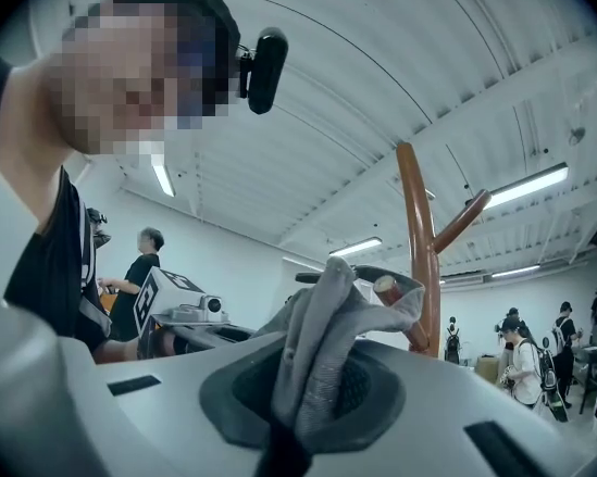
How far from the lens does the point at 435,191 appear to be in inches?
61.79

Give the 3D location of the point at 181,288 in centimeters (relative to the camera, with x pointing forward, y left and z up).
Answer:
(17.7, 14.7, -6.0)

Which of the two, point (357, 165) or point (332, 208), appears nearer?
point (357, 165)

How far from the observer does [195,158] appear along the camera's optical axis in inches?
76.85

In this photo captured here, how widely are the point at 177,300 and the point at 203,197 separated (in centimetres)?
324.0

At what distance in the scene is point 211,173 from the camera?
2213 millimetres

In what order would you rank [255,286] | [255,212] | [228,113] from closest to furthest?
1. [228,113]
2. [255,212]
3. [255,286]

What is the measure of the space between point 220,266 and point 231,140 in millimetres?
2490

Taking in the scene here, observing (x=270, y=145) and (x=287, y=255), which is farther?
(x=287, y=255)

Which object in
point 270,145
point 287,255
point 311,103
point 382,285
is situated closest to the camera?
point 382,285

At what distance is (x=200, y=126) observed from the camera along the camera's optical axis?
1497 millimetres

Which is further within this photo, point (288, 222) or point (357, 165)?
point (288, 222)

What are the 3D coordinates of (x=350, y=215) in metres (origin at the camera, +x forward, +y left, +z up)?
(2.476, -0.809, 0.363)

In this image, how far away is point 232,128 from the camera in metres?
1.511

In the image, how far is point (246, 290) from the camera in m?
3.378

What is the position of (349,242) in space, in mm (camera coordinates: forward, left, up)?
(3332, -1067, -85)

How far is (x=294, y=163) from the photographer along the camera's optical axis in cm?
183.0

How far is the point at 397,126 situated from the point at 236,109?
145.3 cm

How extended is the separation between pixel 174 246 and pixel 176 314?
3687mm

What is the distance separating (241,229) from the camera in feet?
11.517

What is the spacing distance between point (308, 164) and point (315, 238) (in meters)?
1.894

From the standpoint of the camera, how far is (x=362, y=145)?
4.601 ft

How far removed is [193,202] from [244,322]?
256.6 centimetres
